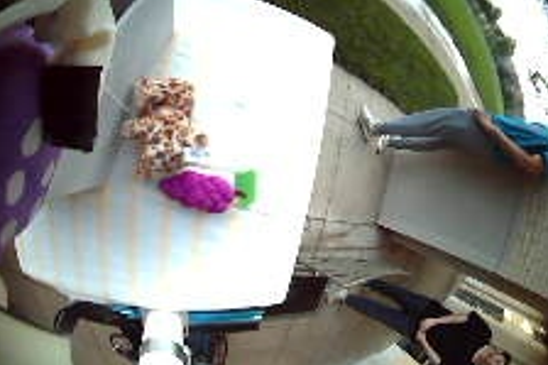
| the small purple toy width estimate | 4.9 cm. |
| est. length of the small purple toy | 11.8 cm. |
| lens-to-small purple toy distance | 28.0 cm. |
